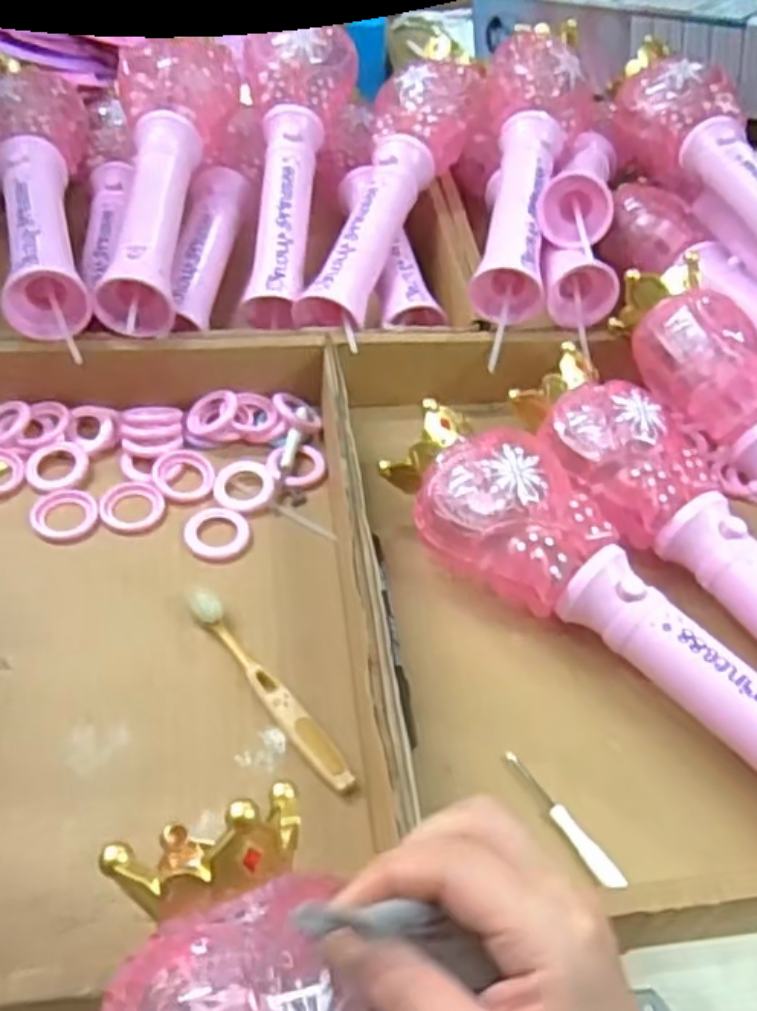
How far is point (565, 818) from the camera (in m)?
0.417
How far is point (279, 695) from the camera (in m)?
0.444
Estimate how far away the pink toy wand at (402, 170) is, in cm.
65.6
